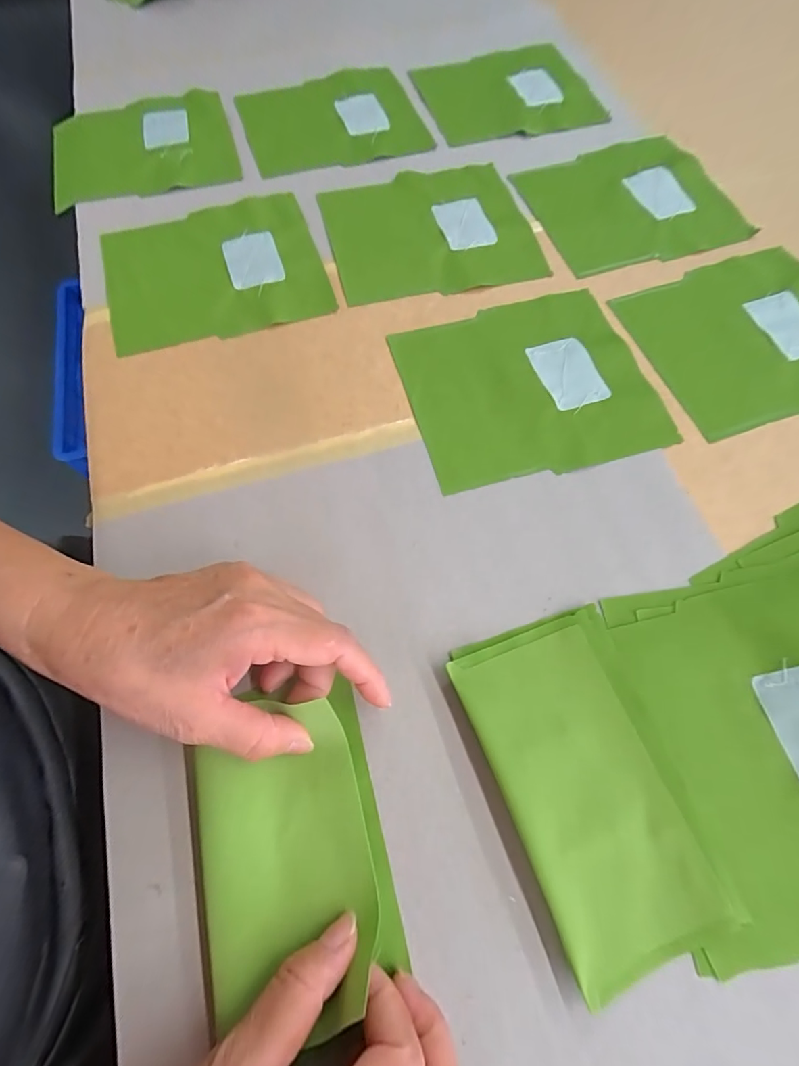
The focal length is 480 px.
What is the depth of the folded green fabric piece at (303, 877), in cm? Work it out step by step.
Endpoints: (247, 692), (311, 1050)
Real span ≈ 17.0 cm
Span in the image = √((311 - 247)² + (1050 - 692)²) = 364 px
Depth = focal length · real span / span in the image = 480 · 17.0 / 364 = 22.4 cm
